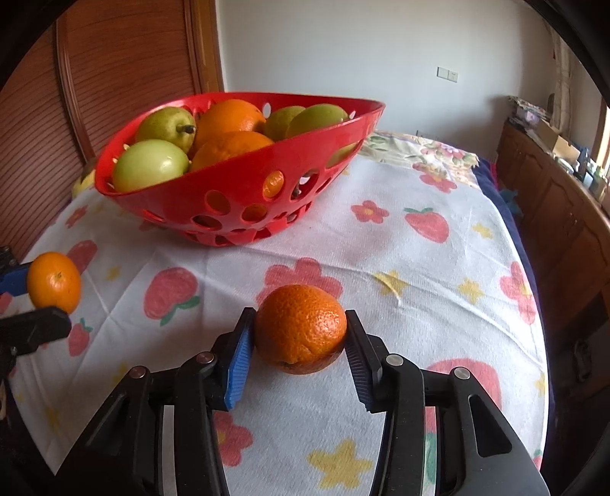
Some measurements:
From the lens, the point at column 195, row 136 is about 7 inches away.
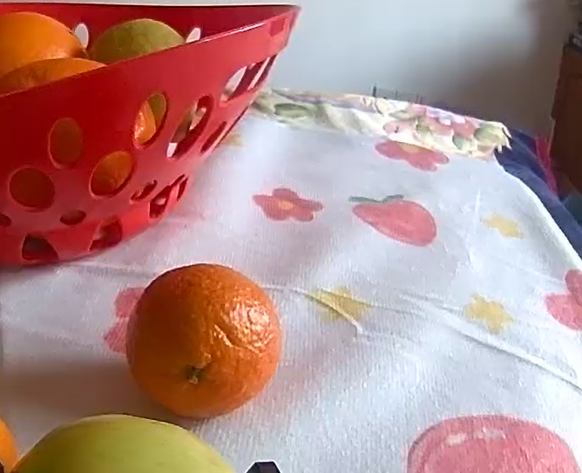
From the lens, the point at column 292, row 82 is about 81 inches away.
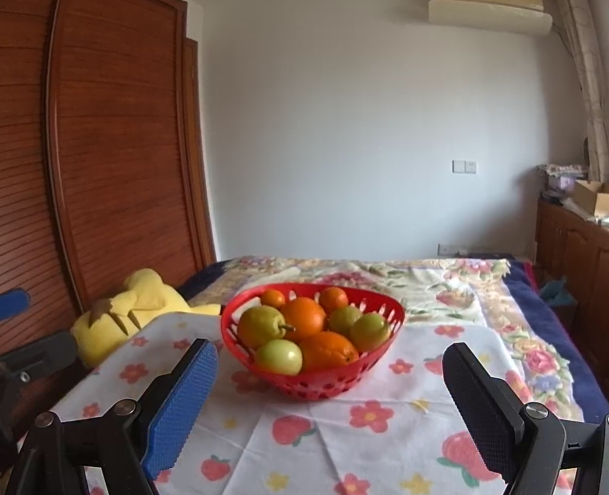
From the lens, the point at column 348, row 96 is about 78 inches away.
